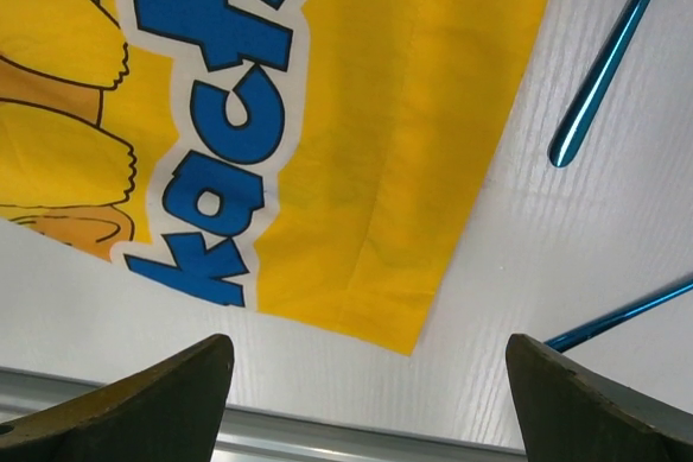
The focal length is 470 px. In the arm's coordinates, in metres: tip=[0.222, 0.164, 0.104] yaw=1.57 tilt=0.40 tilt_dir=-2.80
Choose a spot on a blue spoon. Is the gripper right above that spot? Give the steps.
Blue spoon: at (578, 118)
Where the gripper would land: (396, 235)
Offset right in the image ≈ 0.073 m
Offset up in the image ≈ 0.057 m
Image right, in the arm's axes = (cos(yaw), sin(yaw)) = (cos(1.57), sin(1.57)) = (0.001, 1.000)
Image up, in the arm's axes = (-sin(yaw), cos(yaw)) = (-1.000, 0.001)
Move = offset right · image right + offset up · image up = 0.073 · (0.001, 1.000) + 0.057 · (-1.000, 0.001) = (-0.057, 0.073) m
New position = tip + move = (0.222, 0.164) + (-0.057, 0.073) = (0.165, 0.237) m
Distance to move = √((-0.057)² + 0.073²) = 0.093 m
Lined up (within 0.02 m)? 0.093 ≥ 0.02, so no
